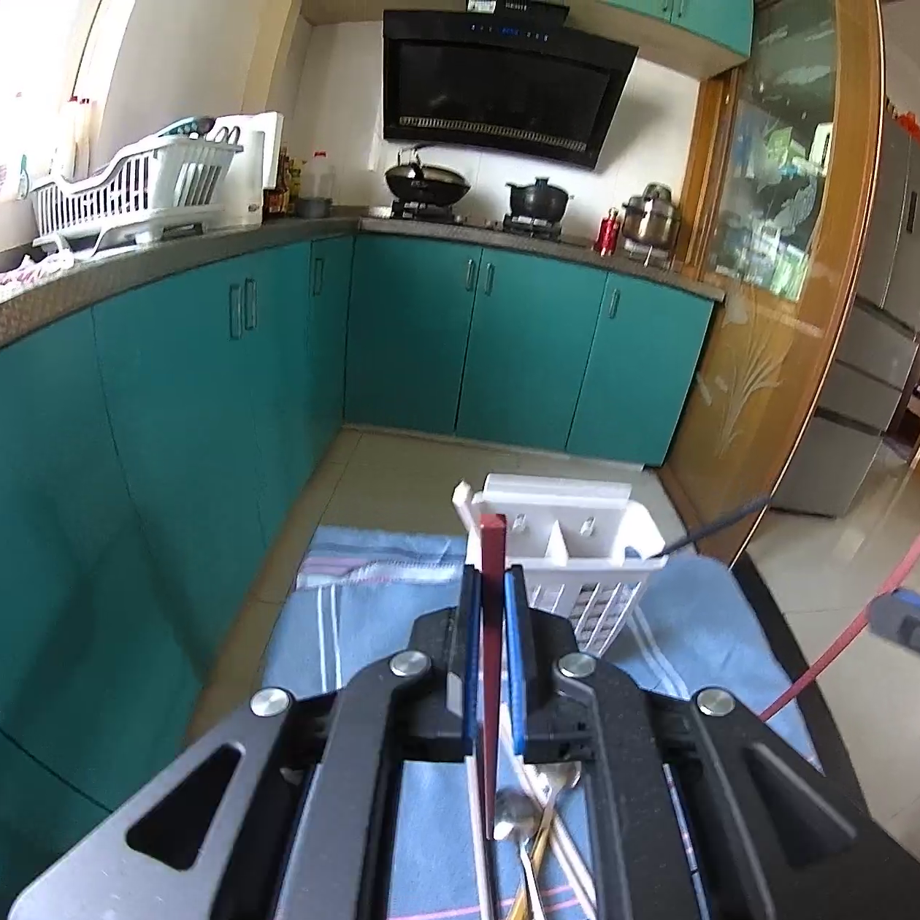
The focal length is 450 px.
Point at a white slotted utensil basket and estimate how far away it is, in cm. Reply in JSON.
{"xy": [585, 542], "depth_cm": 38.1}
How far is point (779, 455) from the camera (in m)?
1.062
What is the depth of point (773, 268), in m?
1.125
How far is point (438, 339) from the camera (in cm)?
149.6
